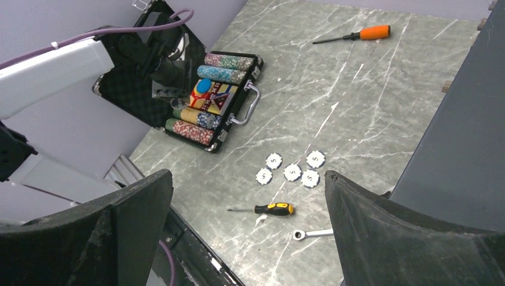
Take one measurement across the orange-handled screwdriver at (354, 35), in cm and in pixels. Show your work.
Physical size ~ 18.8 cm
Endpoints: (312, 43), (390, 30)
Apparent size = sqrt((390 - 312)**2 + (43 - 30)**2) = 79 px
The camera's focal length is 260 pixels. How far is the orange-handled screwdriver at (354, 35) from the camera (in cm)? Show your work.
Distance from the camera = focal length * physical size / apparent size = 260 * 18.8 / 79 = 61.9 cm
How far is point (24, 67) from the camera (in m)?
0.356
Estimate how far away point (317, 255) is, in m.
0.474
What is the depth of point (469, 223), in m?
0.157
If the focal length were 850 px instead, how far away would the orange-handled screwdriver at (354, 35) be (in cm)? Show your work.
Distance from the camera = focal length * physical size / apparent size = 850 * 18.8 / 79 = 202.3 cm
